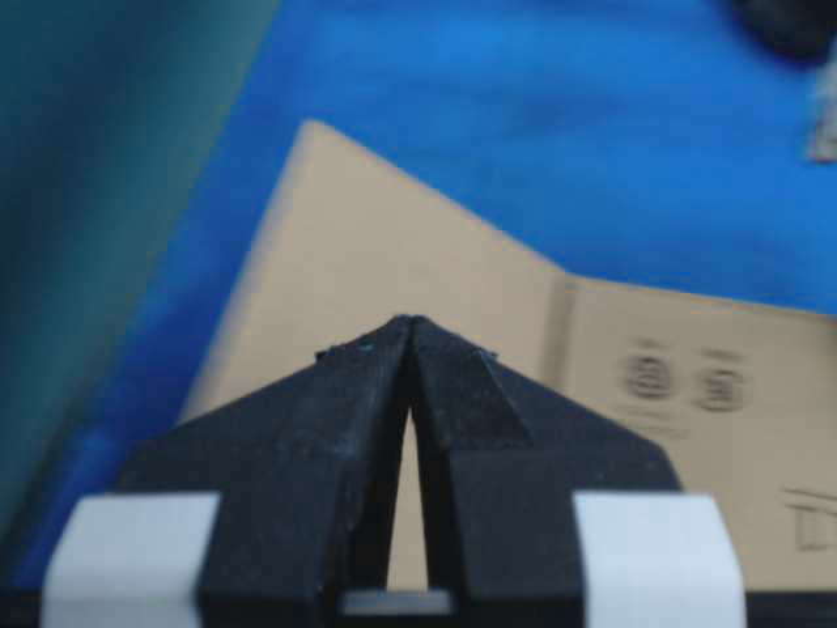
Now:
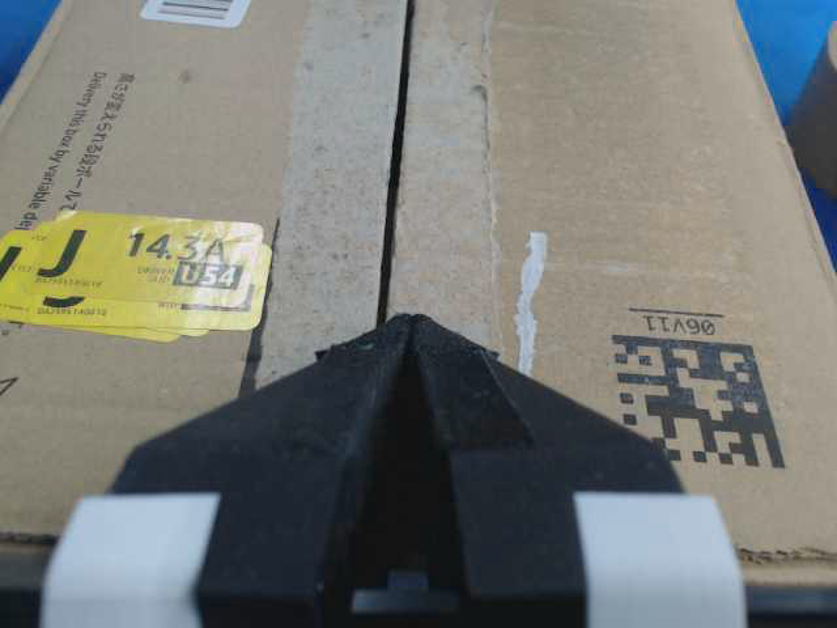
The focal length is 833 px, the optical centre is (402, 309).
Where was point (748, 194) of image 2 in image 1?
out of view
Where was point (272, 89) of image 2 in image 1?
out of view
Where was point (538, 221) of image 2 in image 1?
out of view
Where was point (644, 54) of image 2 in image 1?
out of view
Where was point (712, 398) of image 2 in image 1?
out of view
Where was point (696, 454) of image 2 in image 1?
out of view
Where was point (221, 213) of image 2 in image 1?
out of view
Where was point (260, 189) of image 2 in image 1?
out of view
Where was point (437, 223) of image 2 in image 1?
out of view
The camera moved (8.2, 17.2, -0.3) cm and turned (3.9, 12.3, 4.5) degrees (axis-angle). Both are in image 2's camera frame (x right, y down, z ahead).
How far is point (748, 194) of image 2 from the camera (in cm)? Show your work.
Match in image 1: out of view, so can't triangulate
Depth by eye ≈ 19.3 cm
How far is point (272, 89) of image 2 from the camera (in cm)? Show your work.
Match in image 1: out of view, so can't triangulate
Depth by eye ≈ 20.0 cm
